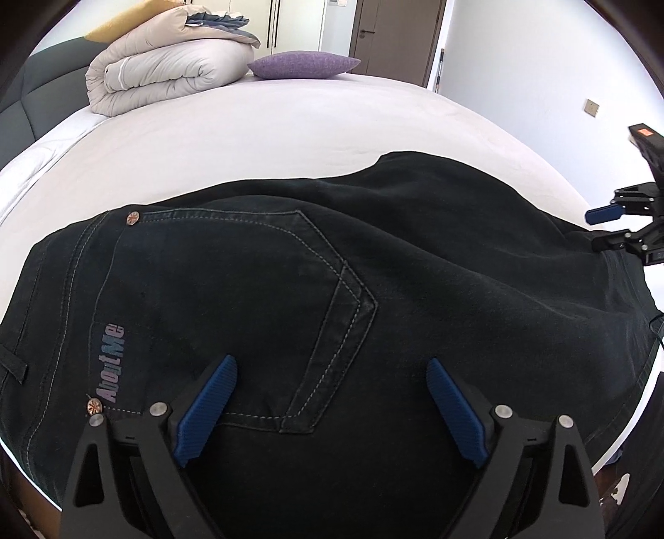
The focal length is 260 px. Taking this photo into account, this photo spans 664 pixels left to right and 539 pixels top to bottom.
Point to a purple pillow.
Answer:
[305, 64]

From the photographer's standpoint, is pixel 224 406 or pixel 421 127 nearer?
pixel 224 406

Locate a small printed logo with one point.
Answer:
(111, 362)

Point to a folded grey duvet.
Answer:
(166, 73)

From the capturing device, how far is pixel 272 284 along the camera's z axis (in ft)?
0.398

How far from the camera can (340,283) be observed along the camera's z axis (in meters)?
0.123

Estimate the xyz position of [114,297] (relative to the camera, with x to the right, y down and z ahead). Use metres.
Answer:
(-0.126, 0.005, 0.109)

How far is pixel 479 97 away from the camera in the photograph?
1609 millimetres

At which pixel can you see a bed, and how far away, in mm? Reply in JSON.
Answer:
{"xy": [290, 125], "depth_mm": 335}

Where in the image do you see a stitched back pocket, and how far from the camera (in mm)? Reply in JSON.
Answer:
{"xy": [233, 315], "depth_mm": 117}

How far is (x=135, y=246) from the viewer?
0.128 metres

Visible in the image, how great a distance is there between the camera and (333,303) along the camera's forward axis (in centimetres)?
11.8

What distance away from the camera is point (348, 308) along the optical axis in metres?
0.118

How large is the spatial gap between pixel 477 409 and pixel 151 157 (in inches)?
17.21

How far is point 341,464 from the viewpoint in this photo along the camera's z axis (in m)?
0.084

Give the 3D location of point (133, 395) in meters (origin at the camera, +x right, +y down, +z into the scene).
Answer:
(-0.096, 0.052, 0.089)

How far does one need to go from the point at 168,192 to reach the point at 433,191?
0.245 m

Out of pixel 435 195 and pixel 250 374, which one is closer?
pixel 250 374

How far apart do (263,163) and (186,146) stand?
0.525 ft

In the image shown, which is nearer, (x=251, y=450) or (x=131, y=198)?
(x=251, y=450)

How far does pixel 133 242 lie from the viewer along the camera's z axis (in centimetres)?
12.9

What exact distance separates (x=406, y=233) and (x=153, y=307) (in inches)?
6.16
